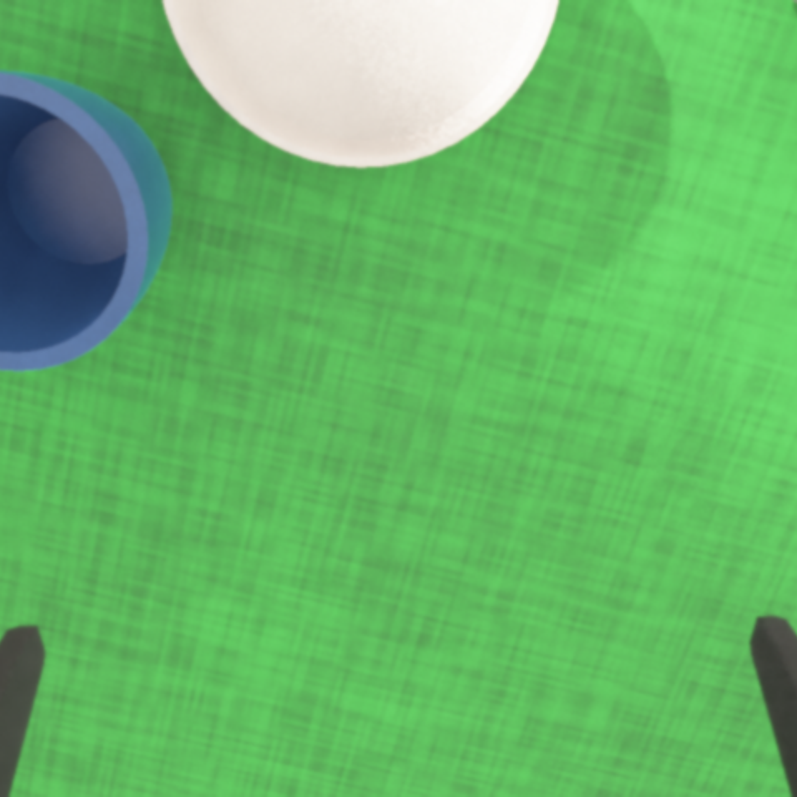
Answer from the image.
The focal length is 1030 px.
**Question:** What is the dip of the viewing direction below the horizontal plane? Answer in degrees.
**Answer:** 71

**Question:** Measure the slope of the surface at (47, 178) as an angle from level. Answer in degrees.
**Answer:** 0

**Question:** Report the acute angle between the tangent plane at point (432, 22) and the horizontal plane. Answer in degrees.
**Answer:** 0

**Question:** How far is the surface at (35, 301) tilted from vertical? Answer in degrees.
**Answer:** 10

